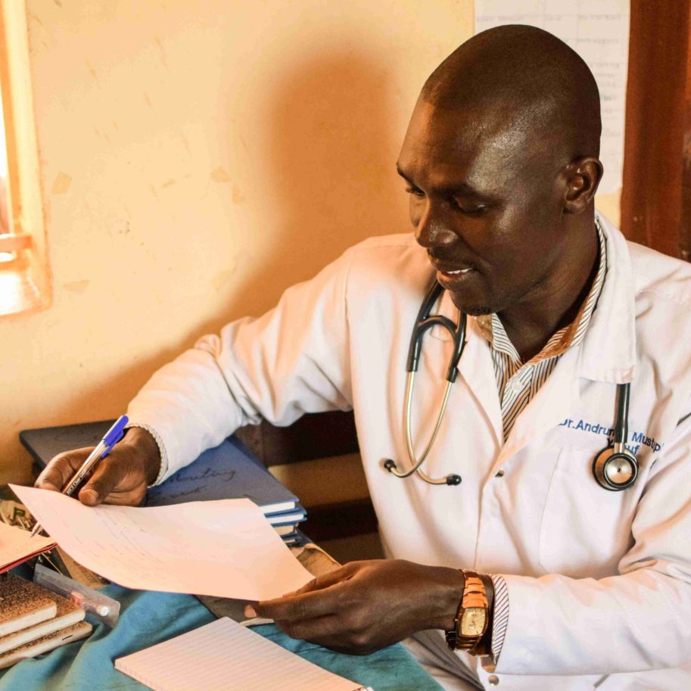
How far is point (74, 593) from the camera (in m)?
1.29
